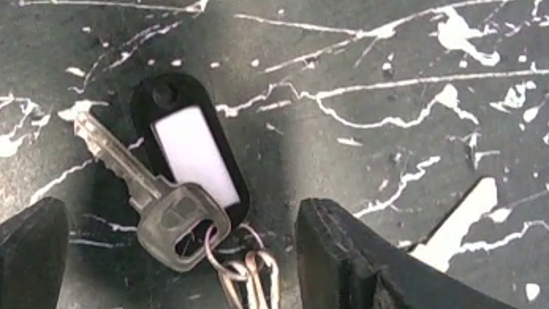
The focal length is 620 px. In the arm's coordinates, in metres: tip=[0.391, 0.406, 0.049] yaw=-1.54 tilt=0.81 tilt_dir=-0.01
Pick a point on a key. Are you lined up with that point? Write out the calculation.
Key: at (179, 214)
Where the gripper would land if lowered straight down: (179, 191)
Offset right in the image ≈ 0.000 m
Offset up in the image ≈ -0.007 m
Image right, in the arm's axes = (cos(yaw), sin(yaw)) = (cos(-1.54), sin(-1.54)) = (0.031, -1.000)
Image up, in the arm's axes = (-sin(yaw), cos(yaw)) = (1.000, 0.031)
Move = offset right * image right + offset up * image up = 0.000 * (0.031, -1.000) + (-0.007) * (1.000, 0.031) = (-0.007, 0.000) m
New position = tip + move = (0.391, 0.406) + (-0.007, 0.000) = (0.384, 0.406) m
Distance to move = sqrt((-0.007)^2 + 0.000^2) = 0.007 m
Lined up (within 0.02 m)? 0.007 < 0.02, so yes
